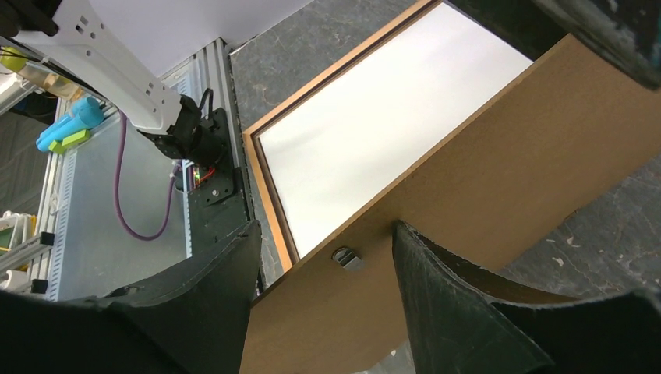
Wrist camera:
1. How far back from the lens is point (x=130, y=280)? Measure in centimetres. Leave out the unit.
60.4
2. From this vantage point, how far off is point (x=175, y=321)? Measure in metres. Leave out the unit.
0.066
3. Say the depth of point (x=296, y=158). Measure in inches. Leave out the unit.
21.3
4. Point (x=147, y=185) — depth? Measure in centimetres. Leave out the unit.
67.9
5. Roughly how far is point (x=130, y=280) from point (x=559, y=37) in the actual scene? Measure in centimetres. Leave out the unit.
68.9
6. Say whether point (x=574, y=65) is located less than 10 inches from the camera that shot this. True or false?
True.
